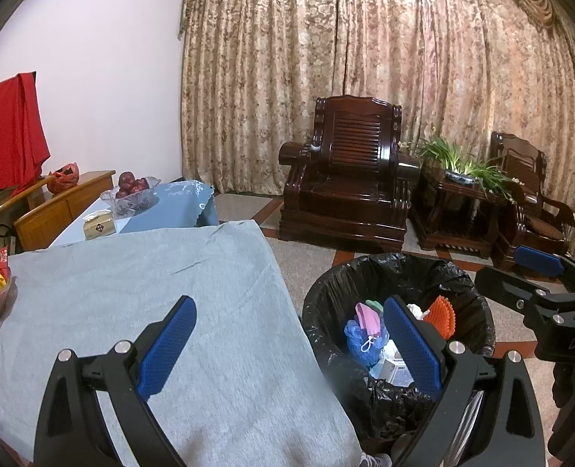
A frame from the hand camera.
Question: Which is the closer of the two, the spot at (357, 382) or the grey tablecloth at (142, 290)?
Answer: the spot at (357, 382)

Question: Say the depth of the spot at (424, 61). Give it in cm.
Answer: about 136.1 cm

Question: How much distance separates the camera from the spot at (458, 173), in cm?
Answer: about 127.5 cm

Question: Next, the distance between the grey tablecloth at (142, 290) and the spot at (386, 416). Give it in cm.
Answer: about 47.6 cm

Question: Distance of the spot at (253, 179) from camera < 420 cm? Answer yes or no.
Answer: yes

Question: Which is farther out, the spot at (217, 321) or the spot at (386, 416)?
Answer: the spot at (217, 321)

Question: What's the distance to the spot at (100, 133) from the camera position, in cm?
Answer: about 138.5 cm

